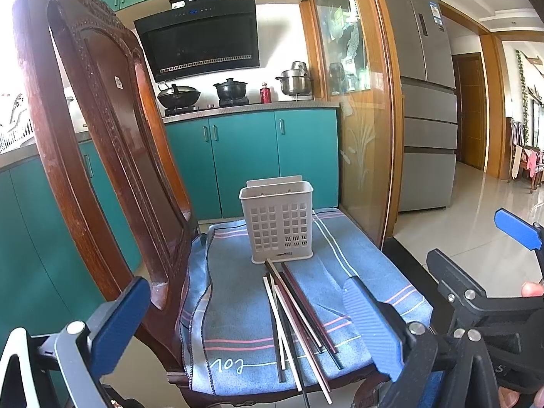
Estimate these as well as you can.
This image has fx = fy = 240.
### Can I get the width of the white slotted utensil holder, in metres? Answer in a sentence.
The true width of the white slotted utensil holder is 0.134 m.

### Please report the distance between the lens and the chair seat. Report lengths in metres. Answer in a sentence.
Along the camera's viewing axis, the chair seat is 0.372 m out.

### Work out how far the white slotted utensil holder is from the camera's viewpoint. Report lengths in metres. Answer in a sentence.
The camera is separated from the white slotted utensil holder by 0.466 m.

